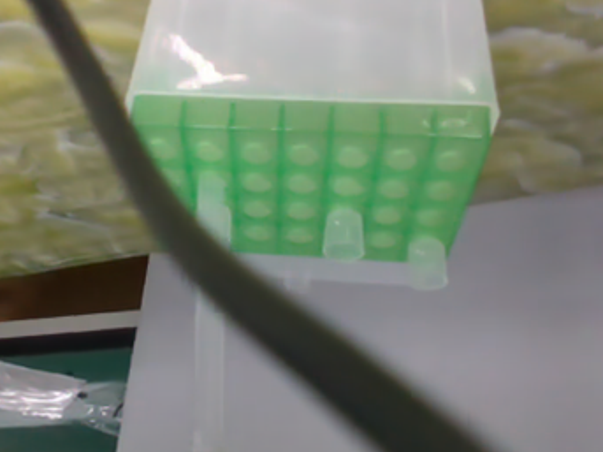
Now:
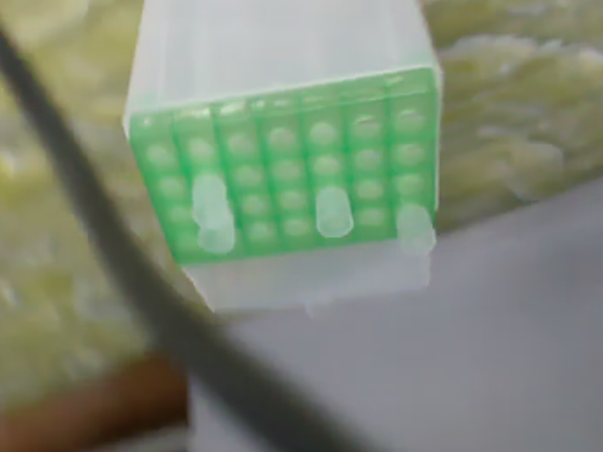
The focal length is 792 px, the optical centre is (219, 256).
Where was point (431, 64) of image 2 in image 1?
[490, 102]
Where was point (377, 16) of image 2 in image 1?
[436, 24]
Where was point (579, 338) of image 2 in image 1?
[546, 331]
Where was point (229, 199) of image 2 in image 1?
[229, 199]
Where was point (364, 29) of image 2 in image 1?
[420, 38]
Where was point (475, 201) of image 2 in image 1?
[478, 185]
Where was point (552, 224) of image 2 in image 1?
[546, 206]
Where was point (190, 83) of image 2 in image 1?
[210, 68]
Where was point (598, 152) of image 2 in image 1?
out of view
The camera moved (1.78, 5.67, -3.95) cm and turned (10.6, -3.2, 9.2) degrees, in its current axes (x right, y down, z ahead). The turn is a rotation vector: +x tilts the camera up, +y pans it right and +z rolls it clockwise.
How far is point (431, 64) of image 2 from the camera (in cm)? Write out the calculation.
In image 1: (490, 102)
Lens distortion: small
Corrected for the turn = (490, 102) rotated by (-10.6, 3.2, -9.2) degrees = (517, 204)
Shift in y = 204 - 64 = 140 px
Pixels from centre = 204 - 256 = -52 px
Depth = (focal length * move down - pixels from centre * move ahead) / shift = (792 * 5.67 - (-52) * (-3.95)) / 140 = (4490.64 - 205.4) / 140 = 4285.24 / 140 = 30.6 cm
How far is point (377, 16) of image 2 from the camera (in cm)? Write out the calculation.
In image 1: (436, 24)
Lens distortion: small
Corrected for the turn = (436, 24) rotated by (-10.6, 3.2, -9.2) degrees = (447, 140)
Shift in y = 140 - 16 = 124 px
Pixels from centre = 140 - 256 = -116 px
Depth = (focal length * move down - pixels from centre * move ahead) / shift = (792 * 5.67 - (-116) * (-3.95)) / 124 = (4490.64 - 458.2) / 124 = 4032.44 / 124 = 32.5 cm
